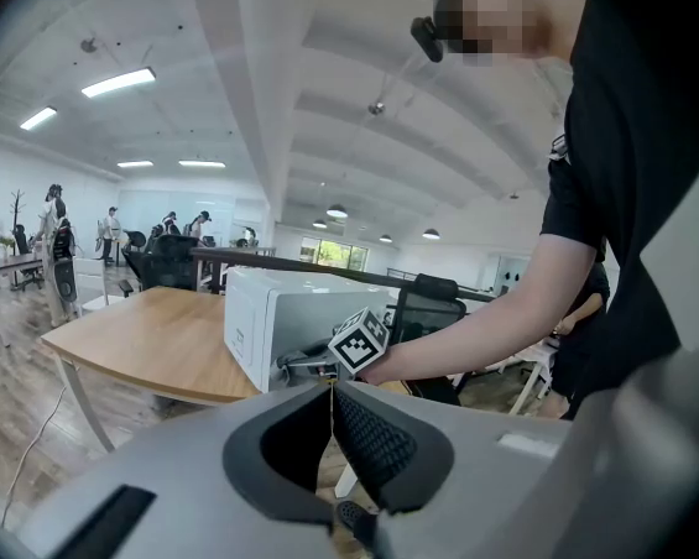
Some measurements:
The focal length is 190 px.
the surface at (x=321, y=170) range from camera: 4.2 m
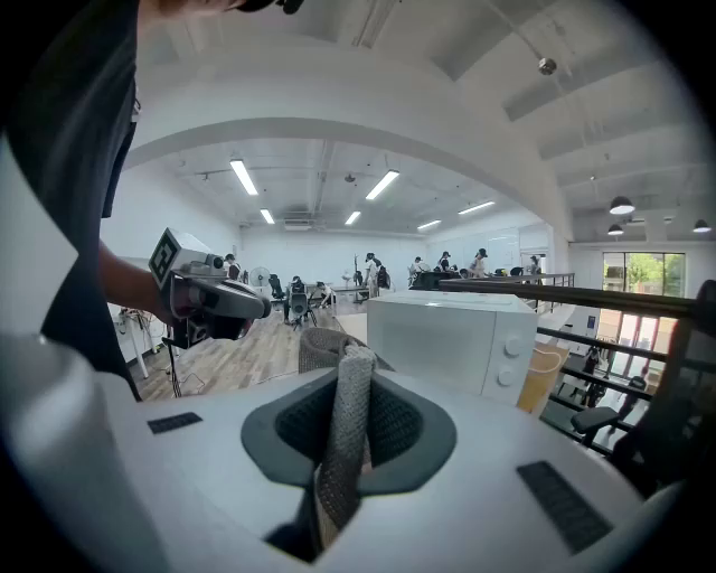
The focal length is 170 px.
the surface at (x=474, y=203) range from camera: 4.2 m
